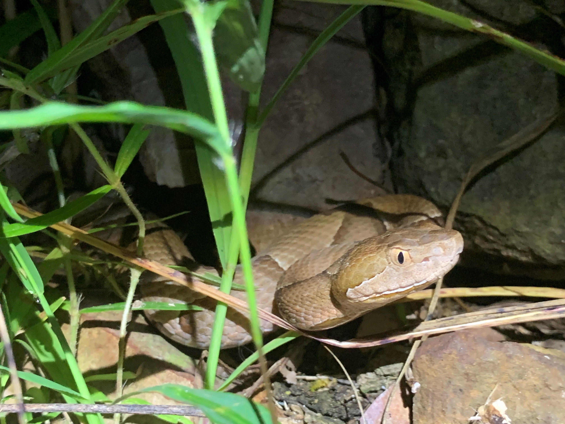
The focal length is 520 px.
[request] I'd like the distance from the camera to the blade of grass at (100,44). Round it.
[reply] 14cm
